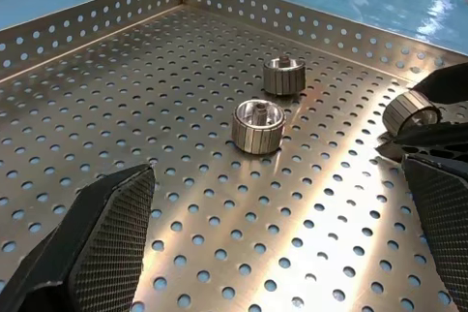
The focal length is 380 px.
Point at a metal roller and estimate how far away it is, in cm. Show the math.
Location: (258, 120)
Edge pixels: (258, 100), (258, 153)
Span in the image = 153 - 100 = 53 px
Real span: about 3.7 cm
Distance from the camera = focal length * real span / span in the image = 380 * 3.7 / 53 = 26.5 cm
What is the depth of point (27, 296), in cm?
5.8
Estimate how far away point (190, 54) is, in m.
0.36
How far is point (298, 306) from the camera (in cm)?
17.9
